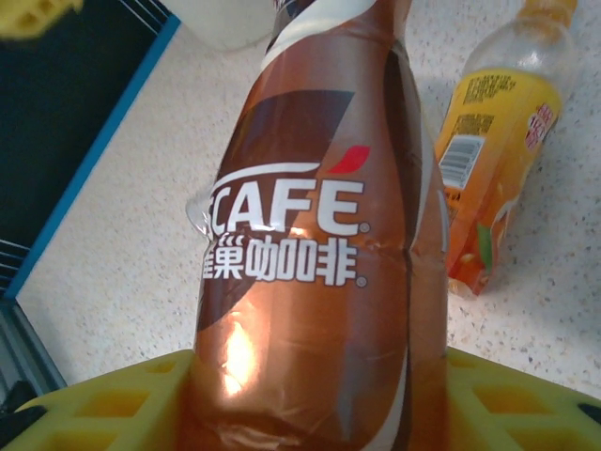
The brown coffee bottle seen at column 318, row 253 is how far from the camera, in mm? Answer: About 61 mm.
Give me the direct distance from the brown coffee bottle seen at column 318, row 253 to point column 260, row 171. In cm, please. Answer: About 1.9 cm.
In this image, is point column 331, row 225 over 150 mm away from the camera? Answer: No.
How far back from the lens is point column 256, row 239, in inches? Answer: About 2.6 in.
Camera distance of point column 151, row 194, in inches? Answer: About 17.9 in.
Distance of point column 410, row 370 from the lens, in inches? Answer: About 2.4 in.
